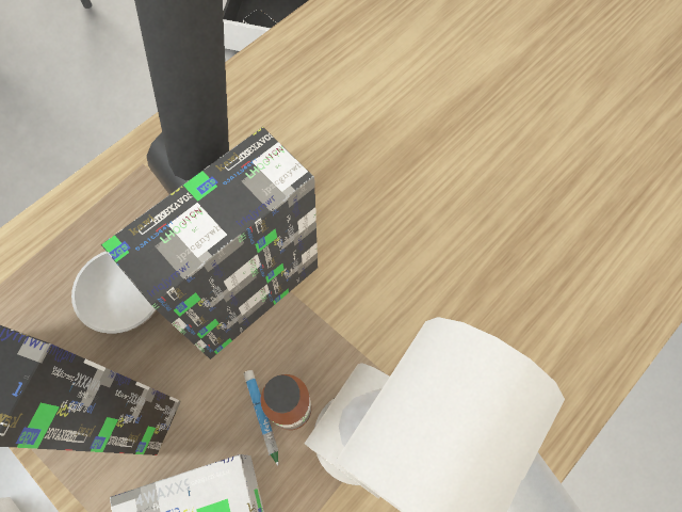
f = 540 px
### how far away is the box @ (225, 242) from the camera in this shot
Approximately 41.0 centimetres.

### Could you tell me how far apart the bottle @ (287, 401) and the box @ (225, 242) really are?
It's about 14.3 centimetres.

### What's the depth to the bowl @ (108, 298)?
Roughly 60.9 centimetres.

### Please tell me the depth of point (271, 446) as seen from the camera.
Roughly 55.2 centimetres.

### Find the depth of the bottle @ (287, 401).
The bottle @ (287, 401) sits about 44.9 centimetres away.

